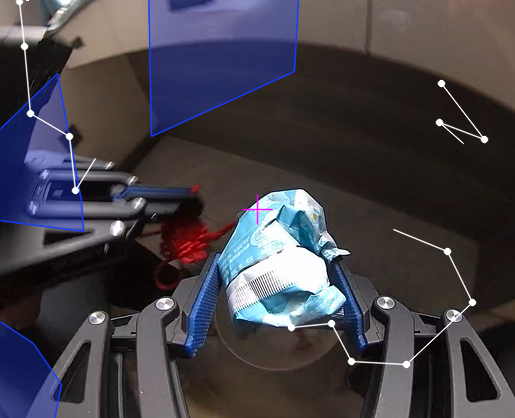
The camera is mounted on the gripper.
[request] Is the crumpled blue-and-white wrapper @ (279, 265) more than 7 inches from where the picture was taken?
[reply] No
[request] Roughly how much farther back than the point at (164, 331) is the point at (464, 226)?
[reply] The point at (464, 226) is farther by 19.5 inches.
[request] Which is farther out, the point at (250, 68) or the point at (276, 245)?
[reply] The point at (250, 68) is more distant.
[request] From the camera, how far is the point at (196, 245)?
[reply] It's about 6.1 inches away.
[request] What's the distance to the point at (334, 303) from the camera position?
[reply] Maybe 3.0 inches.
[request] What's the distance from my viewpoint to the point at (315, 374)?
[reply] 19.9 inches or so.
